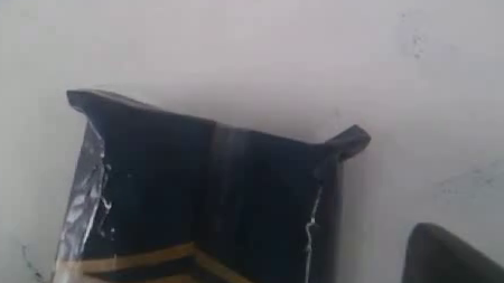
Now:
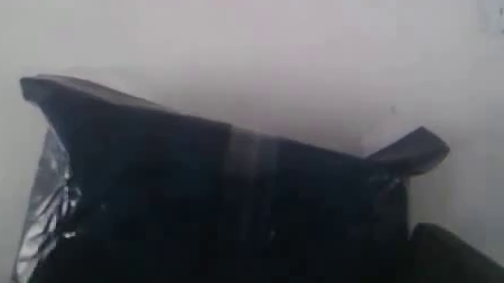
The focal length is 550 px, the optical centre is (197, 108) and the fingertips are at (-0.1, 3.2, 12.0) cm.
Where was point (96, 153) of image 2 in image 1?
[123, 141]
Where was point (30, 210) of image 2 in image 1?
[75, 184]
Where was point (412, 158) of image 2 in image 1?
[342, 144]
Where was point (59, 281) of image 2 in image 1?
[98, 230]
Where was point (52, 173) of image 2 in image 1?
[90, 157]
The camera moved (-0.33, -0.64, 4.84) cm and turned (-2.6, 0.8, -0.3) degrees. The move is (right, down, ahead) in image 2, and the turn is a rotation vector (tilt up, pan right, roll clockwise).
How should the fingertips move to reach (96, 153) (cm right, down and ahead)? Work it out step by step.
Match in image 1: (123, 141)
Lens distortion: small
Corrected for the turn = (123, 141) rotated by (2.6, -0.8, 0.3) degrees = (115, 116)
Disparity in y = 116 - 153 = -37 px
Pixels from centre = 116 - 108 = 8 px
Depth = (focal length * move down - pixels from centre * move ahead) / disparity = (550 * (-0.64) - 8 * 4.84) / (-37) = (-352 - 38.72) / (-37) = -390.72 / (-37) = 10.6 cm
Right of the camera = (x - centre x) * depth / focal length = (96 - 197) * 10.6 / 550 = -1.9 cm
Down from the camera = (y - centre y) * depth / focal length = (153 - 108) * 10.6 / 550 = 0.9 cm
Offset = (right, down, depth) - fingertips = (-1.9, 0.9, 10.6) - (-0.1, 3.2, 12.0) = (-1.8, -2.3, -1.4) cm
Between the fingers? no
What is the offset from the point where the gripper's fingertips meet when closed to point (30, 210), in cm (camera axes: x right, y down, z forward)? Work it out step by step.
Match in image 1: (75, 184)
Lens distortion: small
Corrected for the turn = (75, 184) rotated by (2.6, -0.8, 0.3) degrees = (67, 158)
Disparity in y = 158 - 210 = -52 px
Pixels from centre = 158 - 108 = 50 px
Depth = (focal length * move down - pixels from centre * move ahead) / disparity = (550 * (-0.64) - 50 * 4.84) / (-52) = (-352 - 242) / (-52) = -594 / (-52) = 11.4 cm
Right of the camera = (x - centre x) * depth / focal length = (30 - 197) * 11.4 / 550 = -3.5 cm
Down from the camera = (y - centre y) * depth / focal length = (210 - 108) * 11.4 / 550 = 2.1 cm
Offset = (right, down, depth) - fingertips = (-3.5, 2.1, 11.4) - (-0.1, 3.2, 12.0) = (-3.4, -1.1, -0.6) cm
Between the fingers? maybe
